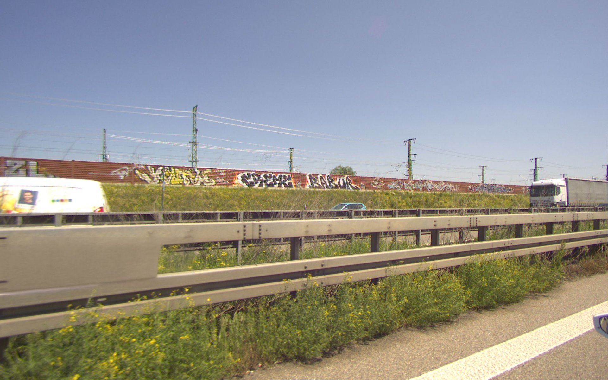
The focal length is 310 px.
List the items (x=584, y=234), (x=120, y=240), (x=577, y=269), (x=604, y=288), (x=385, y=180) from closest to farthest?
1. (x=120, y=240)
2. (x=604, y=288)
3. (x=577, y=269)
4. (x=584, y=234)
5. (x=385, y=180)

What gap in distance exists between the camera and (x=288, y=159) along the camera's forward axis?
7949 cm

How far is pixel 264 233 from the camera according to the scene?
11.4ft

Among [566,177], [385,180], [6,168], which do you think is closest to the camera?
[6,168]

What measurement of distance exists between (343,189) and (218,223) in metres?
41.6

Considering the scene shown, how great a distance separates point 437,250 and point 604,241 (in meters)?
7.27

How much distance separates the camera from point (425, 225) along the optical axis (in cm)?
482

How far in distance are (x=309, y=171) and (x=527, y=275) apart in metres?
39.0

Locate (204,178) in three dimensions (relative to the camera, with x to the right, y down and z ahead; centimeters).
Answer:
(-1185, -154, 3623)

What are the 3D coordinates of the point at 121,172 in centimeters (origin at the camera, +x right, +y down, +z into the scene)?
(-1903, -197, 3206)

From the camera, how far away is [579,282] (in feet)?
17.4

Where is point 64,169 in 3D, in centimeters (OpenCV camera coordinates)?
(-2306, -211, 2971)

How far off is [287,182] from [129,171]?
1840 cm

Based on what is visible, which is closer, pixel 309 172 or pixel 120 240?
pixel 120 240

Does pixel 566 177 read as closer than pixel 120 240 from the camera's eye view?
No

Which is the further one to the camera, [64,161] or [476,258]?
[64,161]

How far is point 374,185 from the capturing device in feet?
162

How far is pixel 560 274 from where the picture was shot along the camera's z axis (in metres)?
5.73

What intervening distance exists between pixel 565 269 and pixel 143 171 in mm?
35254

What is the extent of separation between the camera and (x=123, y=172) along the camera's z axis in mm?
32167

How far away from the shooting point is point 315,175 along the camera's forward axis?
1732 inches

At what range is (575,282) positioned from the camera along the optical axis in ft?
17.6

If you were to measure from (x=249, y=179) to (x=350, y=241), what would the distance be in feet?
111
